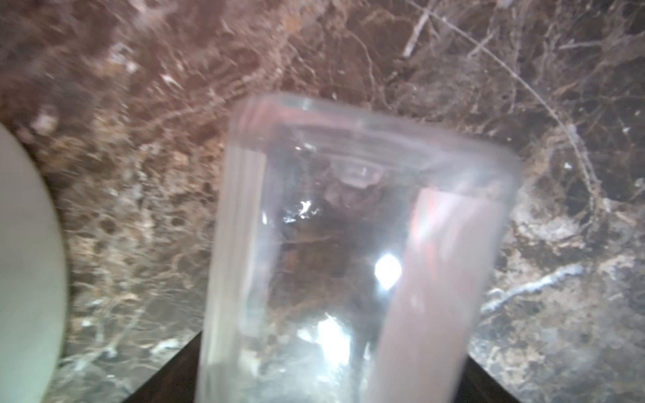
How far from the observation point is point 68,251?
0.122 metres

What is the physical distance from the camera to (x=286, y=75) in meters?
0.112

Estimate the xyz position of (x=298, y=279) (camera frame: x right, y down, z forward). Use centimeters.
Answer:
(-1.0, 3.3, 11.2)

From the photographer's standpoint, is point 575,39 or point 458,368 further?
point 575,39

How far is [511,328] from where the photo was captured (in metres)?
0.104

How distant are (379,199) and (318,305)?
0.056 metres

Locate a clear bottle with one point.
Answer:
[348, 227]

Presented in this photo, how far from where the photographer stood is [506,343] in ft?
0.341

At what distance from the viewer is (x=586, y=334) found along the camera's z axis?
101 mm

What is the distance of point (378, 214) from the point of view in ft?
0.357

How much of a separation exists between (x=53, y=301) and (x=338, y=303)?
0.471ft

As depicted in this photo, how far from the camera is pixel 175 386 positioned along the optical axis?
0.212 feet

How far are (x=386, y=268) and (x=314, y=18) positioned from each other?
0.392 feet

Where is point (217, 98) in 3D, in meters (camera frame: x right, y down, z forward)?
(-0.052, -0.052, 0.115)

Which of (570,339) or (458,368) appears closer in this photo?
(458,368)

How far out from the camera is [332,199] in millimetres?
110
